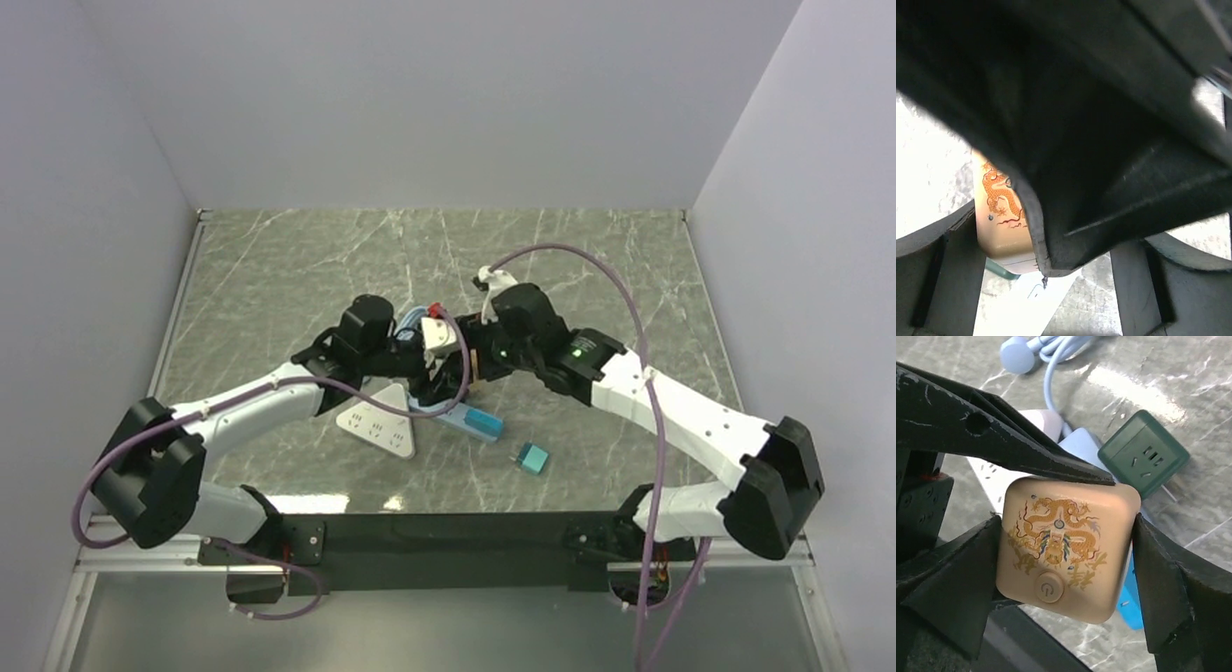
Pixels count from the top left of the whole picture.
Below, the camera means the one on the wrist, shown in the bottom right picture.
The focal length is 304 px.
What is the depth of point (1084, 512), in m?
0.123
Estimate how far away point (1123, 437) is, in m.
0.250
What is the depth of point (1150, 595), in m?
0.105
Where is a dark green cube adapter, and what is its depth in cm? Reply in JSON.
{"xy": [1143, 459], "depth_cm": 24.3}
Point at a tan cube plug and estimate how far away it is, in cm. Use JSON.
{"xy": [1067, 547], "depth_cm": 12.5}
